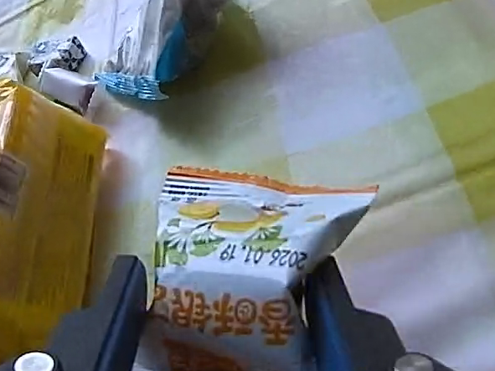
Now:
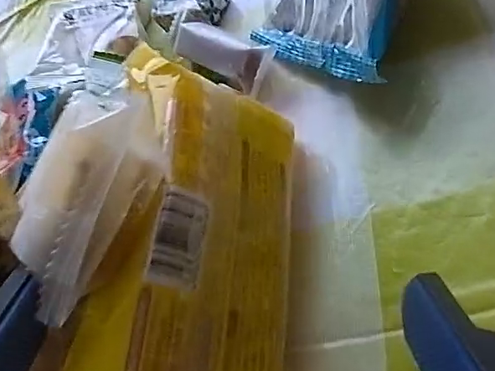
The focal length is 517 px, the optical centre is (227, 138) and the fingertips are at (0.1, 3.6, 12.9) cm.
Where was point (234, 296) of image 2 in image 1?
[42, 229]
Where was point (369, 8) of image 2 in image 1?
[159, 47]
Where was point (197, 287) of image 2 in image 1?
[14, 217]
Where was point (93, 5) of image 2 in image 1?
out of view
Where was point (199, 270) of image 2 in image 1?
[17, 206]
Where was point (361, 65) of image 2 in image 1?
[153, 87]
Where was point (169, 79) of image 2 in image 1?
[11, 90]
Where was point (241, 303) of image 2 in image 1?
[47, 237]
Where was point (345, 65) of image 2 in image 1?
[146, 90]
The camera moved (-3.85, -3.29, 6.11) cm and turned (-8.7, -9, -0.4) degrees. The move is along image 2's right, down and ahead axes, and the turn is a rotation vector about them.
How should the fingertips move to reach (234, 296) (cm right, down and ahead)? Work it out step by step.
Match in image 1: (42, 229)
Lens distortion: noticeable, but triangulation still works here
Without the rotation = (42, 229) rotated by (8.7, 9, 0.4) degrees = (131, 146)
Disparity in y = 146 - 296 = -150 px
Pixels from centre = 146 - 138 = 8 px
Depth = (focal length · move down - pixels from centre · move ahead) / disparity = (517 · (-3.29) - 8 · 6.11) / (-150) = (-1700.93 - 48.88) / (-150) = -1749.81 / (-150) = 11.7 cm
Right of the camera = (x - centre x) · depth / focal length = (234 - 227) · 11.7 / 517 = 0.2 cm
Down from the camera = (y - centre y) · depth / focal length = (296 - 138) · 11.7 / 517 = 3.6 cm
From the fingertips = (right, down, depth) - fingertips = (0.2, 3.6, 11.7) - (0.1, 3.6, 12.9) = (0.1, 0.0, -1.2) cm
Would the fingertips close on that exact spot? yes
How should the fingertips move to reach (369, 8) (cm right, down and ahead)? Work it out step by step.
Match in image 1: (159, 47)
Lens distortion: small
Without the rotation = (159, 47) rotated by (8.7, 9, 0.4) degrees = (241, -36)
Disparity in x = 241 - 369 = -128 px
Pixels from centre = 241 - 227 = 14 px
Depth = (focal length · move right - pixels from centre · move ahead) / disparity = (517 · (-3.85) - 14 · 6.11) / (-128) = (-1990.45 - 85.54) / (-128) = -2075.99 / (-128) = 16.2 cm
Right of the camera ≈ 4.7 cm
Down from the camera ≈ -4.3 cm
From the fingertips = (right, down, depth) - fingertips = (4.7, -4.3, 16.2) - (0.1, 3.6, 12.9) = (4.6, -7.9, 3.3) cm
Would the fingertips close on that exact spot? no
